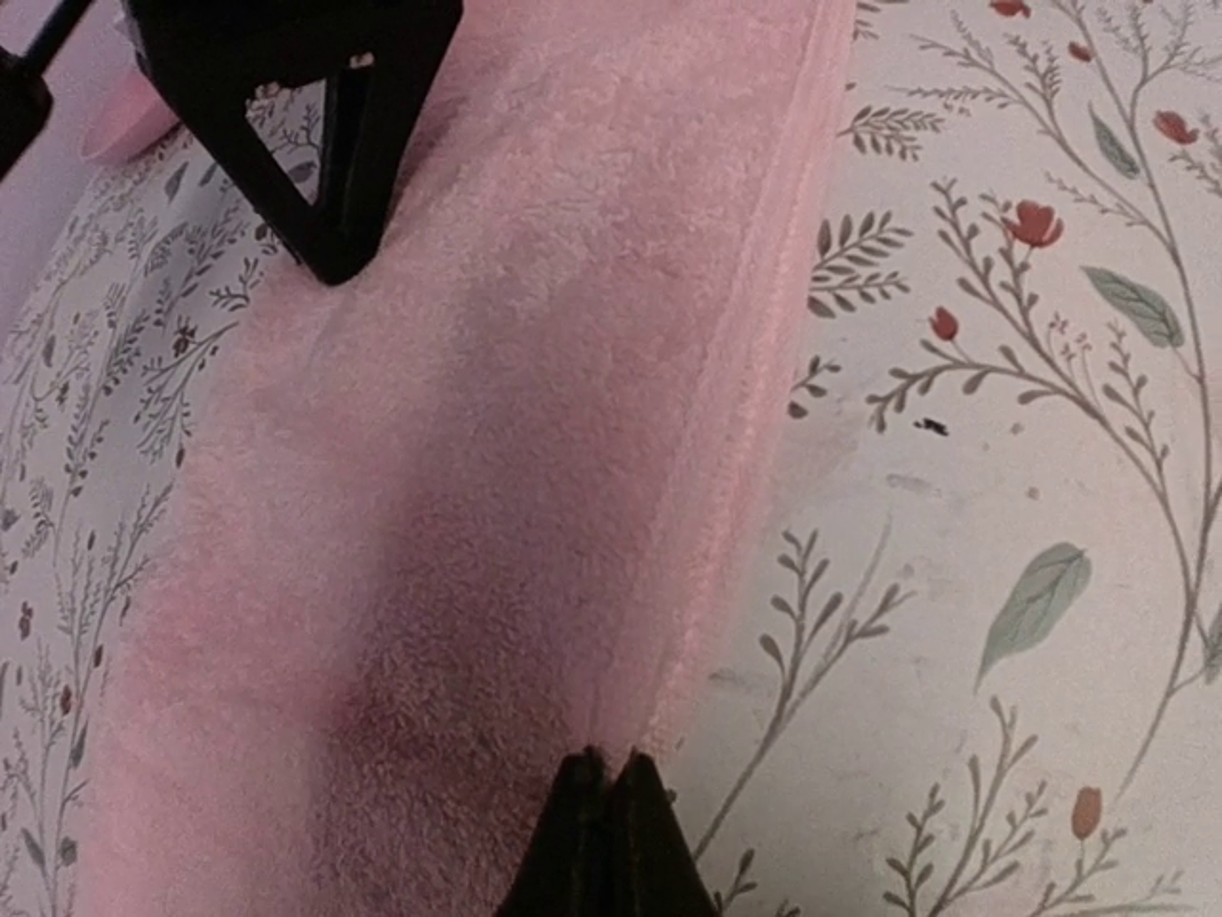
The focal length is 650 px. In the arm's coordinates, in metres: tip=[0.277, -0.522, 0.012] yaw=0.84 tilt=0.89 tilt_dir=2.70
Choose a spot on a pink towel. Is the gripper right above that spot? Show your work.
Pink towel: pixel (472, 482)
Where the gripper would land: (620, 775)
Offset right in the image ≈ -0.025 m
Offset up in the image ≈ 0.052 m
Image right, in the arm's axes = (cos(yaw), sin(yaw)) = (cos(0.84), sin(0.84)) = (0.667, 0.745)
Image up, in the arm's axes = (-sin(yaw), cos(yaw)) = (-0.745, 0.667)
Move = offset right × image right + offset up × image up = -0.025 × (0.667, 0.745) + 0.052 × (-0.745, 0.667) = (-0.055, 0.016) m
Target = tip + move = (0.277, -0.522) + (-0.055, 0.016) = (0.222, -0.506) m
Distance to move = √((-0.055)² + 0.016²) = 0.057 m
Lined up (within 0.02 m)? 0.057 ≥ 0.02, so no
